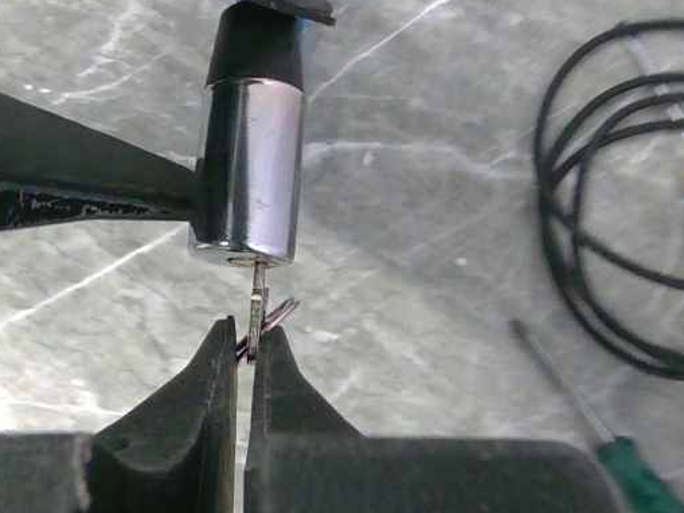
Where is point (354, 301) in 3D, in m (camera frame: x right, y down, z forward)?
(0.006, 0.025, 0.320)

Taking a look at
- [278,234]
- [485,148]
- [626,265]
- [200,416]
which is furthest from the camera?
[485,148]

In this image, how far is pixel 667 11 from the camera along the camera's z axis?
0.36 metres

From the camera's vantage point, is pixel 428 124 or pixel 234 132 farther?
pixel 428 124

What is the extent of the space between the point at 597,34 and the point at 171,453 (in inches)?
14.64

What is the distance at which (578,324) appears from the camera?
1.051 ft

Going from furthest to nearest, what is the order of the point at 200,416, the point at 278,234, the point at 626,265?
the point at 626,265, the point at 278,234, the point at 200,416

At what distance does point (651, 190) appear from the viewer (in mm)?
343

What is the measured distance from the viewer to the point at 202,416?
0.276ft

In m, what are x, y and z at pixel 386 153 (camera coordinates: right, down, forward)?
(0.024, -0.058, 0.338)

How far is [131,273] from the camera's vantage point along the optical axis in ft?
1.03

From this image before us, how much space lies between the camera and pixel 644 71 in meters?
0.36

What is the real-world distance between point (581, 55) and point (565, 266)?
12.4cm

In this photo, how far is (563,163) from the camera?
13.25 inches

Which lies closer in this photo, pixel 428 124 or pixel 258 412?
pixel 258 412

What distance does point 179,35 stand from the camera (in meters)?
0.34

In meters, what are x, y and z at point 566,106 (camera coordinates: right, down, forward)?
(0.126, -0.085, 0.349)

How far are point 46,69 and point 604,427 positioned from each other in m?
0.37

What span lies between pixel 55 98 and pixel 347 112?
175 mm

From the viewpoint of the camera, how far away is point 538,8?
0.36m

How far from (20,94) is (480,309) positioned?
296 millimetres

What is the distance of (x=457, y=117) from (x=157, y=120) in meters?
0.17

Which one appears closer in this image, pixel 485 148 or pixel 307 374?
pixel 307 374
